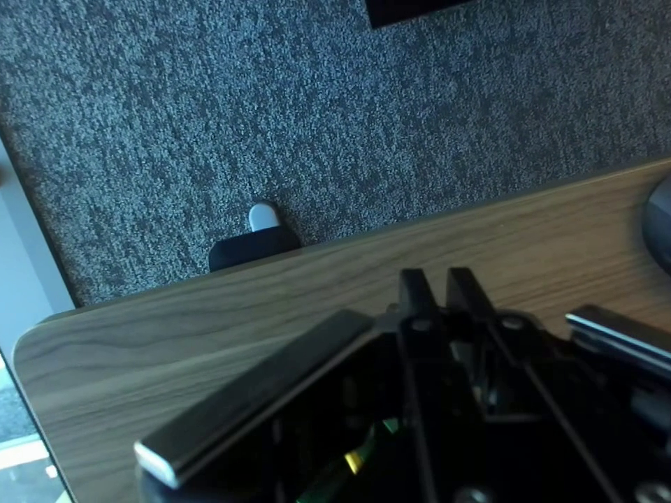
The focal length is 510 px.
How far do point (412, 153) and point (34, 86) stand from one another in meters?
0.755

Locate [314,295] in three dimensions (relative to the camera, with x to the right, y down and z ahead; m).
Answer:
(-0.014, 0.030, 0.343)

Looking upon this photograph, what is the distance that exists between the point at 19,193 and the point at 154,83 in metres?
0.364

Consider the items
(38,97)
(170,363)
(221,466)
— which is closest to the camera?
(221,466)

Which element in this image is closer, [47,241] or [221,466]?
[221,466]

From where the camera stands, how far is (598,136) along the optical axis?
1004 millimetres

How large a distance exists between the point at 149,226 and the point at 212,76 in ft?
1.103

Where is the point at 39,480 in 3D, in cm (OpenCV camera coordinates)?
(-73.6, 57.3, 130.0)

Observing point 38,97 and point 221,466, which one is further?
point 38,97

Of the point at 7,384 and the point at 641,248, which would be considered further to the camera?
the point at 7,384

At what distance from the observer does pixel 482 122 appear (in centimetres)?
100.8

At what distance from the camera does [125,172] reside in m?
1.061

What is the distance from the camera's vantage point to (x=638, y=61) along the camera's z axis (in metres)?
0.966

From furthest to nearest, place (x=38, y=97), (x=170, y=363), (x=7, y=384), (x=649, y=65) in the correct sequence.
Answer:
(x=7, y=384) > (x=38, y=97) > (x=649, y=65) > (x=170, y=363)

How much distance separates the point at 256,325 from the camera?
0.350 metres

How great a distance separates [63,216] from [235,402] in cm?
113.6

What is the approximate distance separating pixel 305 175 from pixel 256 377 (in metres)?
0.961

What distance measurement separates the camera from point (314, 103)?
101.5 centimetres

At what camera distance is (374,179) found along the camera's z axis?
3.429 feet

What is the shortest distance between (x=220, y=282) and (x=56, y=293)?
3.105ft

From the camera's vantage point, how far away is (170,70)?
39.83 inches

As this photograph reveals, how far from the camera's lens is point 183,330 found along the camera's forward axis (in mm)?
354

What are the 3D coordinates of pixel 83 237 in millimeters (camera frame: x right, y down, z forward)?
(-531, -29, 1099)
